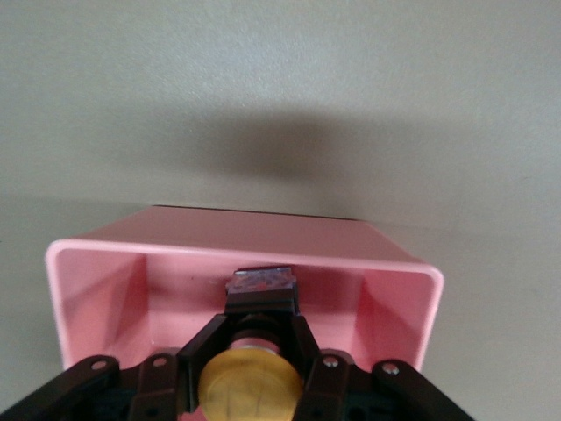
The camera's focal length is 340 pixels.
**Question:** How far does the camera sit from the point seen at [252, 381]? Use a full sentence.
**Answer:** From the lens, the point seen at [252, 381] is about 0.116m away.

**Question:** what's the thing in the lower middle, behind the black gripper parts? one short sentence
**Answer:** It's an open pink plastic bin.

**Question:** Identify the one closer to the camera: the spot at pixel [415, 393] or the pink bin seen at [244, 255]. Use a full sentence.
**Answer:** Looking at the spot at pixel [415, 393] and the pink bin seen at [244, 255], what sits nearer the lens is the spot at pixel [415, 393].

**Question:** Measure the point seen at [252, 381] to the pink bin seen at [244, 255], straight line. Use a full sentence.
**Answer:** The distance from the point seen at [252, 381] to the pink bin seen at [244, 255] is 0.043m.

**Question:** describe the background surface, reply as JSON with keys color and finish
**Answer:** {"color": "light grey", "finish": "smooth, slightly shiny"}

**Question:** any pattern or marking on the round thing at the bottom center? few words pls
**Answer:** faint streaks and darker smudges

